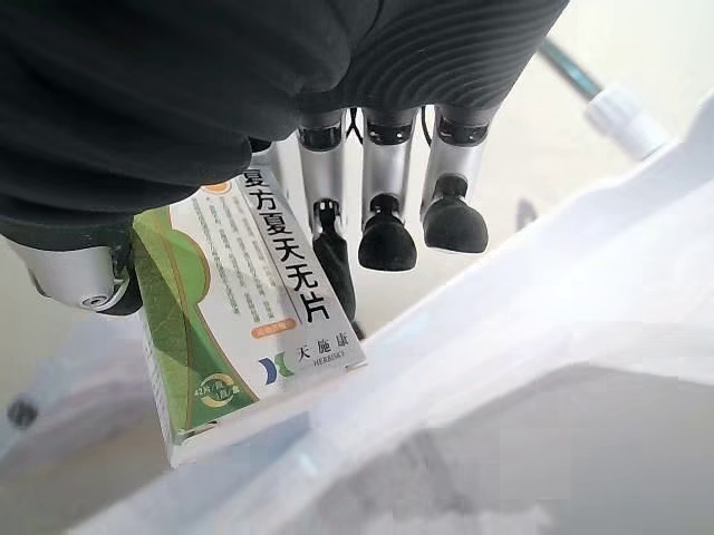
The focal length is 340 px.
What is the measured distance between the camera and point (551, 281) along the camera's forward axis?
0.306m

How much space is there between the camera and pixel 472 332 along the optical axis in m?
0.333

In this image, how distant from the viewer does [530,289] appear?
0.314m

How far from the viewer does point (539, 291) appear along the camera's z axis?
0.309 metres

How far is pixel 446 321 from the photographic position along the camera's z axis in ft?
1.134
